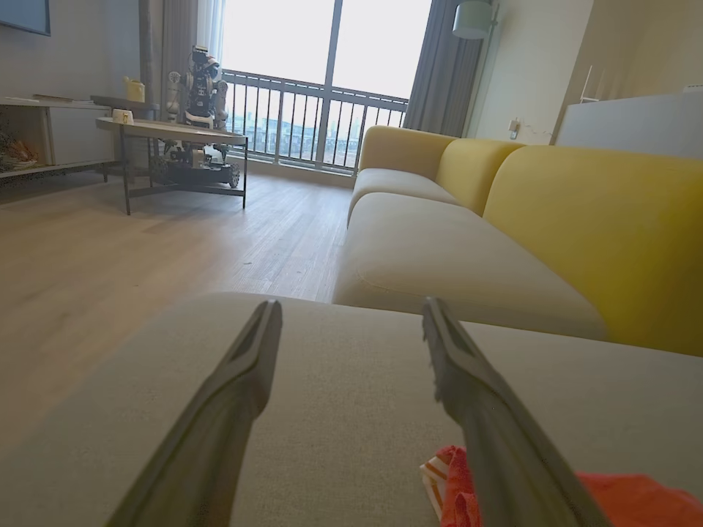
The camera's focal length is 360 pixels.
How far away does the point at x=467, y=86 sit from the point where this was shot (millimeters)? about 3502 millimeters
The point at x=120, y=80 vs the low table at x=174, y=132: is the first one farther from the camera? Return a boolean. true
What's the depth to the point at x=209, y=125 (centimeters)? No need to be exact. about 273 centimeters
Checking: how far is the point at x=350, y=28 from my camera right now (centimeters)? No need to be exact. about 365 centimeters
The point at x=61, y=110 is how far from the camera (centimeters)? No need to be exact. about 201 centimeters
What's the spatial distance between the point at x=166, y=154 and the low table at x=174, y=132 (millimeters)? about 1056 millimeters
